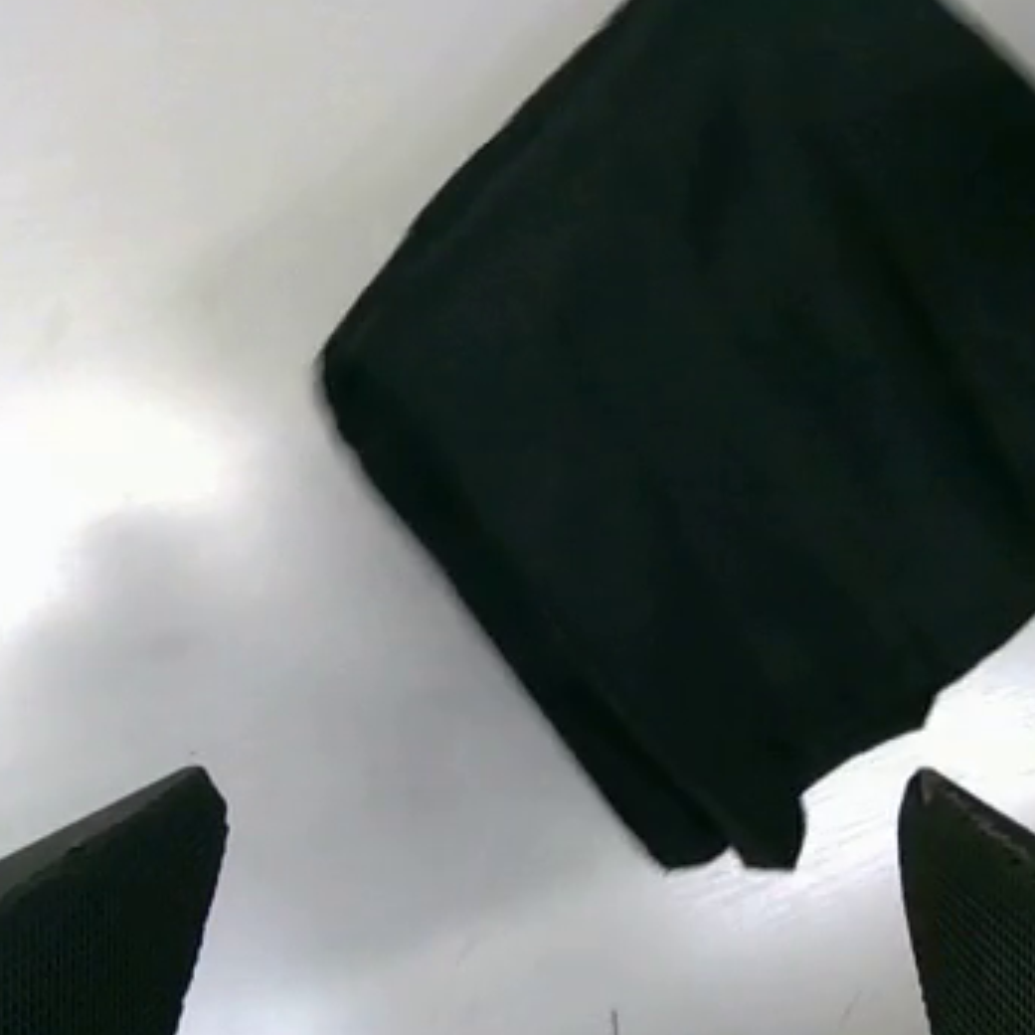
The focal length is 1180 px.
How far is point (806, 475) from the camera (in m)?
0.337
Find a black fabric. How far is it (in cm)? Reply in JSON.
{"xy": [750, 389], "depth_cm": 32.5}
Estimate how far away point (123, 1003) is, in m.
0.118
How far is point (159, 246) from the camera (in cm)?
31.2
